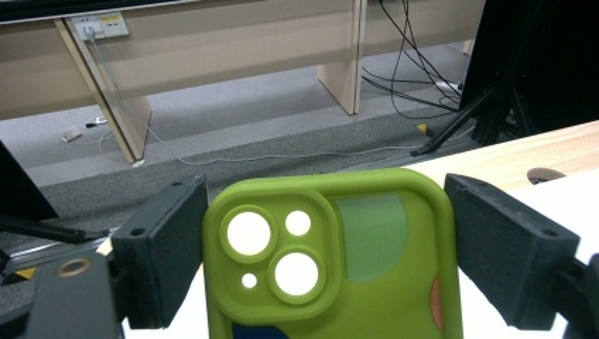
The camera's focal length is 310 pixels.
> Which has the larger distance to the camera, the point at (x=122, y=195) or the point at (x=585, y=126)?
the point at (x=122, y=195)
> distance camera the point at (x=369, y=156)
1.46 metres
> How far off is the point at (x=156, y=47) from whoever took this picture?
1.31 metres
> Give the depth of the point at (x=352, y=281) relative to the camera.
0.09 metres
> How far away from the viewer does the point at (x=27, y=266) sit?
1.11 metres
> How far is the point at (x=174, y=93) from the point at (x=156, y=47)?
0.86 metres
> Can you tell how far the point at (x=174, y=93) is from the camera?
2.13 metres
